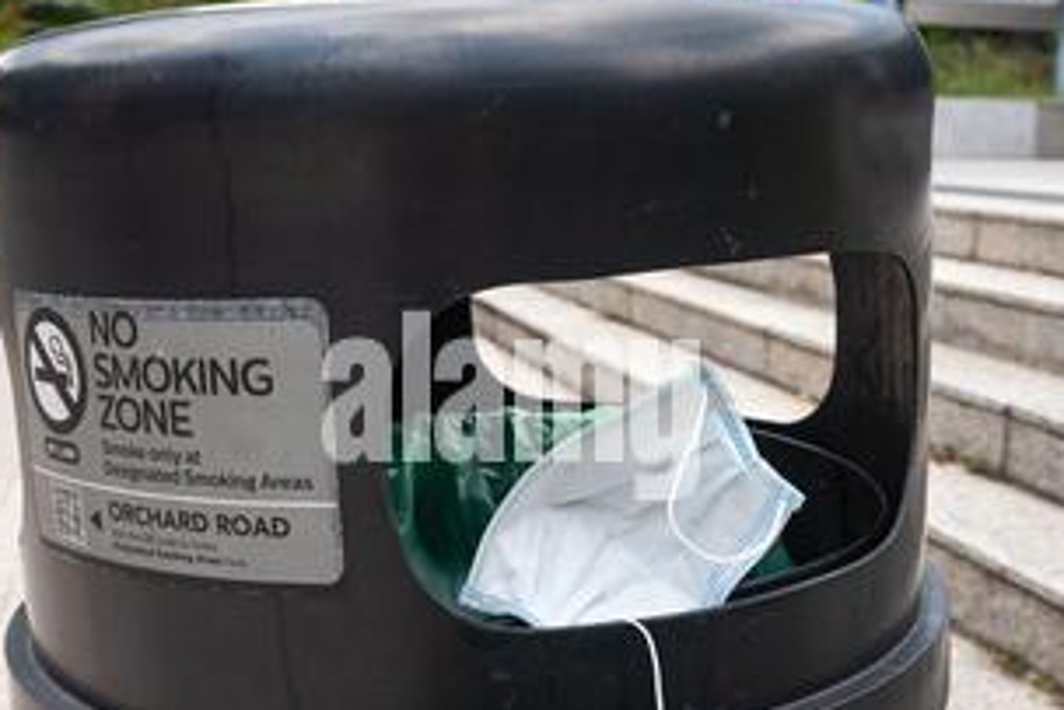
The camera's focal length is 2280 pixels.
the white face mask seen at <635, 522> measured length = 177 millimetres
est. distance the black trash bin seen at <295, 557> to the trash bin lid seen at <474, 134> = 236 millimetres
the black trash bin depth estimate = 1177 millimetres
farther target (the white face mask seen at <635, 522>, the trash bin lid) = the white face mask
